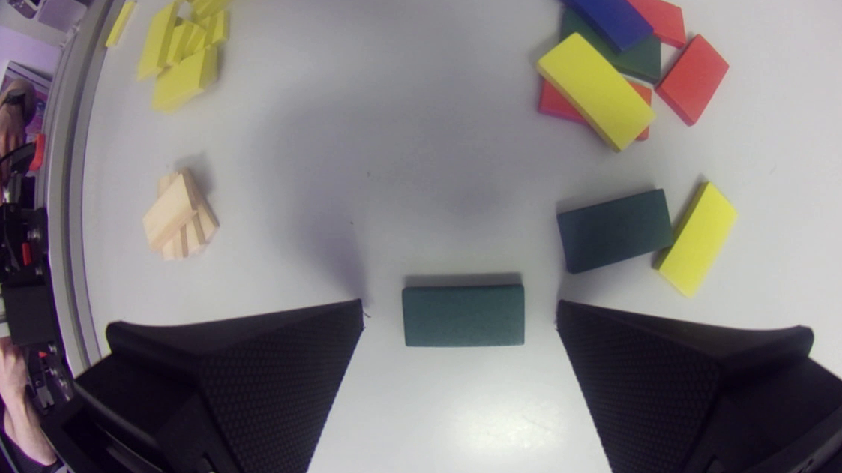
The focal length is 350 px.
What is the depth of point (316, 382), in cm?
7.6
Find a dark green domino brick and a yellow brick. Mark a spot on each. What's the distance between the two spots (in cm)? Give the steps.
Dark green domino brick: at (456, 315), depth ~ 11.4 cm
Yellow brick: at (576, 67), depth ~ 10.5 cm
Gap in the image plane ~ 9.4 cm
Depth gap = 11.4 - 10.5 = 0.9 cm
Straight-line distance = sqrt(gap in the image plane**2 + depth gap**2) = sqrt(9.4**2 + 0.9**2) = 9.4 cm
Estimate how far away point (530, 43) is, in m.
0.118
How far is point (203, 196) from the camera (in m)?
0.127
